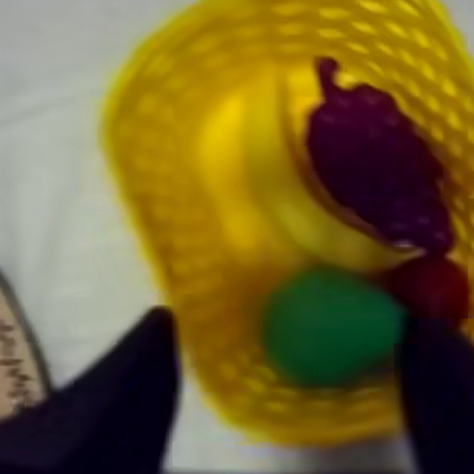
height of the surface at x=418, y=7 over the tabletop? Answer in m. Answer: 0.098
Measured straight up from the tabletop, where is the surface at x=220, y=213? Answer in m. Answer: 0.020
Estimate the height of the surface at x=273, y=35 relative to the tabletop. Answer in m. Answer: 0.062
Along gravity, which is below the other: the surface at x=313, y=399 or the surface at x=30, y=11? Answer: surface at x=30, y=11
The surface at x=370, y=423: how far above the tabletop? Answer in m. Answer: 0.101
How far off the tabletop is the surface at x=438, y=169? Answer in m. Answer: 0.037
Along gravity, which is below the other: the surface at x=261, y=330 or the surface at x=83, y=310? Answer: surface at x=83, y=310
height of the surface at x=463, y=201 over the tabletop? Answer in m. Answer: 0.041
